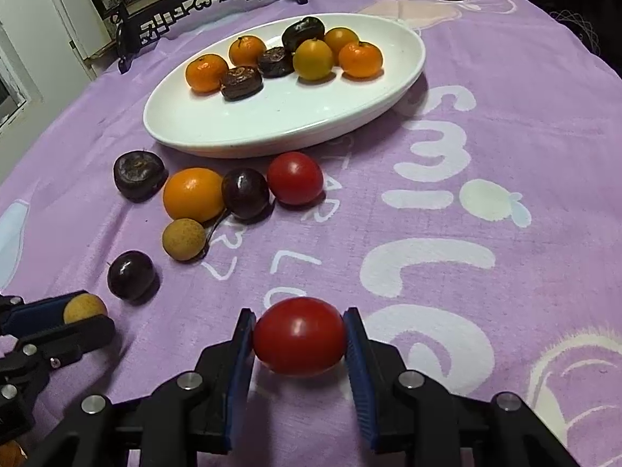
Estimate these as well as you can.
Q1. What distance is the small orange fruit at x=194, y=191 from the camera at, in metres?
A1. The camera sees the small orange fruit at x=194, y=191 at a depth of 0.185m.

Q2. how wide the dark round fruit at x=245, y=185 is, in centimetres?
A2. Side to side, the width of the dark round fruit at x=245, y=185 is about 2.7cm.

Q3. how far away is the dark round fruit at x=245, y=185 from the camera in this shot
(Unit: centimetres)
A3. The dark round fruit at x=245, y=185 appears at a camera distance of 18.3cm.

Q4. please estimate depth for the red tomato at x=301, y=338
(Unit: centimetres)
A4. The range from the camera to the red tomato at x=301, y=338 is 10.1cm.

